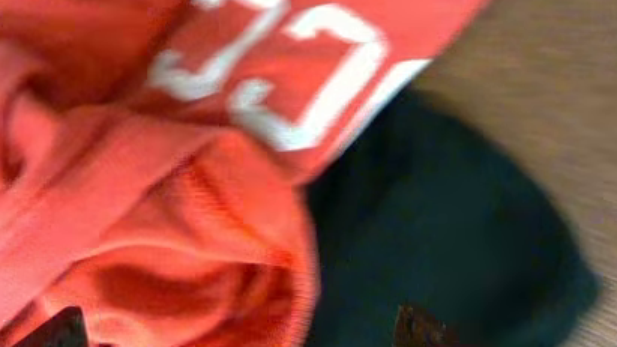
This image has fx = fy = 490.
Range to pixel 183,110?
0.152 m
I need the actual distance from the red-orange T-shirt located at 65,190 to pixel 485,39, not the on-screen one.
0.157 m
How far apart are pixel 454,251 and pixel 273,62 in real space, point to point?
0.088 m
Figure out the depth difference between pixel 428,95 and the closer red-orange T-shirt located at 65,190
0.054 m
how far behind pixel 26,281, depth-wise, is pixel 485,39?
0.051 m
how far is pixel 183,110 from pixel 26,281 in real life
0.071 m
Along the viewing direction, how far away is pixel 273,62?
0.155 m
